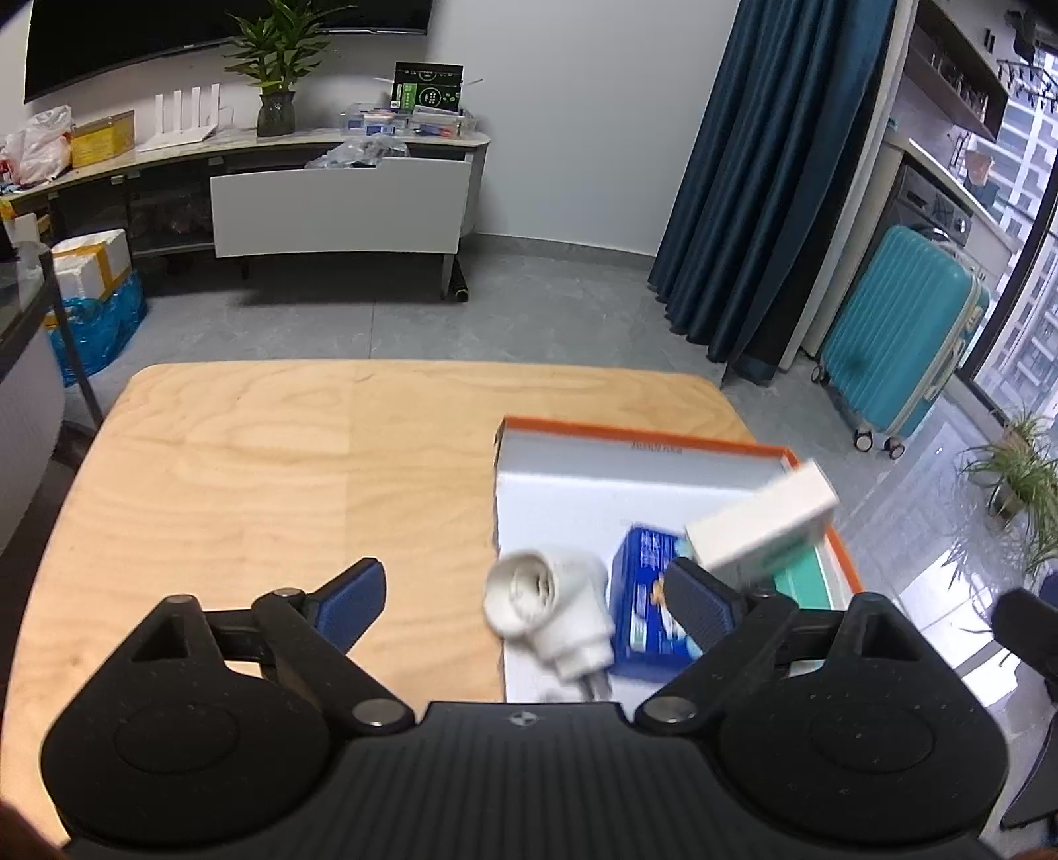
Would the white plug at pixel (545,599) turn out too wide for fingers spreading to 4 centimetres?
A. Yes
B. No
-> A. Yes
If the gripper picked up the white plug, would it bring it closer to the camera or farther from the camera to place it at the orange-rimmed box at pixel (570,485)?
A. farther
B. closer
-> A. farther
